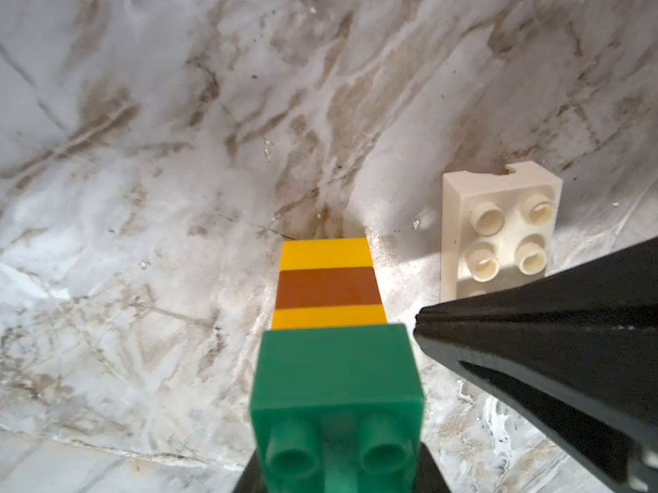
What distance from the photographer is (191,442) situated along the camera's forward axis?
195 millimetres

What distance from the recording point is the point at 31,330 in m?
0.157

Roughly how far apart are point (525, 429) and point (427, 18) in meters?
0.200

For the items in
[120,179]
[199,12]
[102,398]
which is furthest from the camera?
[102,398]

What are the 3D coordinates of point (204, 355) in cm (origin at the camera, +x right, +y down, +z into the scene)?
(-5.6, 4.6, 16.6)

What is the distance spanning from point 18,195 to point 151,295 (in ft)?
0.175

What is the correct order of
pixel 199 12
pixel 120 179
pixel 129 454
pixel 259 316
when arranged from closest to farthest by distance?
1. pixel 199 12
2. pixel 120 179
3. pixel 259 316
4. pixel 129 454

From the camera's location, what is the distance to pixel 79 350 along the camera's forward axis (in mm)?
163

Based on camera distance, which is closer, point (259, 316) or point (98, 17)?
point (98, 17)

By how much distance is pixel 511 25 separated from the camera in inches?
4.23

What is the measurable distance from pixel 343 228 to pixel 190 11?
0.078m

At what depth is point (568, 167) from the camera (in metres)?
0.128

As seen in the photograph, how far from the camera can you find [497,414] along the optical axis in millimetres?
192

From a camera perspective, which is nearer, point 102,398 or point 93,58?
point 93,58

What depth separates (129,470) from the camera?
0.205 metres

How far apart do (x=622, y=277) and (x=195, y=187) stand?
0.127m

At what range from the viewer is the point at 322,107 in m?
0.118

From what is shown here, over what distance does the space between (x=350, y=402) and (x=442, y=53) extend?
0.098 metres

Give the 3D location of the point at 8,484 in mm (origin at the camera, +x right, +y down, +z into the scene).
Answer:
(-179, 125, 208)

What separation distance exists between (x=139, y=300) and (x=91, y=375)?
0.051 metres

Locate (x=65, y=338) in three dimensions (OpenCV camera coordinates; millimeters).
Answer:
(-112, 37, 159)

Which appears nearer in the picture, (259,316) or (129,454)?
(259,316)

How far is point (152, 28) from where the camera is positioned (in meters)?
0.107
